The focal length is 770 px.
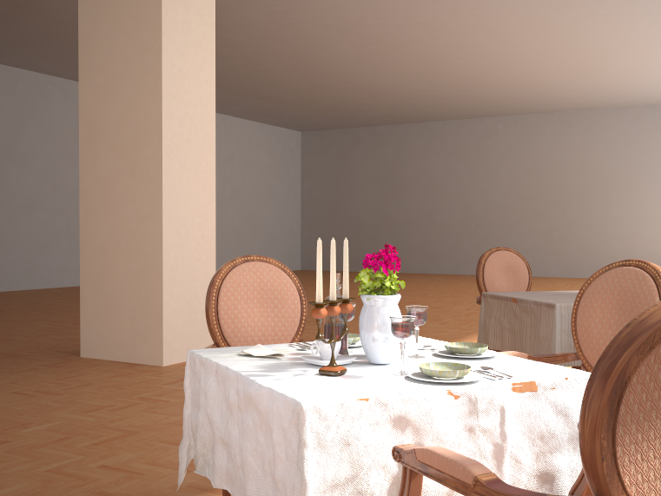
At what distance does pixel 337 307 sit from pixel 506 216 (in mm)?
18179

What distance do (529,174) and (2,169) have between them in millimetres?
12105

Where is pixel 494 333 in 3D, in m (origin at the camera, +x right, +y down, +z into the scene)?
(0.91, 0.47, 4.30)

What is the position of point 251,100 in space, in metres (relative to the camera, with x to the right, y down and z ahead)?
(-1.76, -3.27, 17.08)

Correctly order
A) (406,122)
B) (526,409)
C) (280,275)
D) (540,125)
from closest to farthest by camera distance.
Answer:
1. (526,409)
2. (280,275)
3. (540,125)
4. (406,122)

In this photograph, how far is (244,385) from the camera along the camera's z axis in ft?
5.79

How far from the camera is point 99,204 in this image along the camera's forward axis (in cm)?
615

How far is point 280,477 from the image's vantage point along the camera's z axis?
158 centimetres

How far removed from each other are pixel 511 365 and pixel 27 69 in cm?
1381

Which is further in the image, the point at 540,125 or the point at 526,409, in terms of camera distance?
the point at 540,125

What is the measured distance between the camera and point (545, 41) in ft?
39.3

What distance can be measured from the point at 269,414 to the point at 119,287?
15.4ft

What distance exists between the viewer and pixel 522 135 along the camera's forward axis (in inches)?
756

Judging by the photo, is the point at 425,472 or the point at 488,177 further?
the point at 488,177

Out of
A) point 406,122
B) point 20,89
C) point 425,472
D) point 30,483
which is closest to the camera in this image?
point 425,472

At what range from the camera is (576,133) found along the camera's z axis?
60.9 feet

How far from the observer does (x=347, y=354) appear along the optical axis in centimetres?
202

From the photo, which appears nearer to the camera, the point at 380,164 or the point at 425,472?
the point at 425,472

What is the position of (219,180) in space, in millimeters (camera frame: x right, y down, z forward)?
(-2743, -1670, 18949)

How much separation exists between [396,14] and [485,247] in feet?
33.4

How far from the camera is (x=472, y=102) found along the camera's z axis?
17383 millimetres

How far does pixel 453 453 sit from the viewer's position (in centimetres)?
134

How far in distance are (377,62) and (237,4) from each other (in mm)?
3966
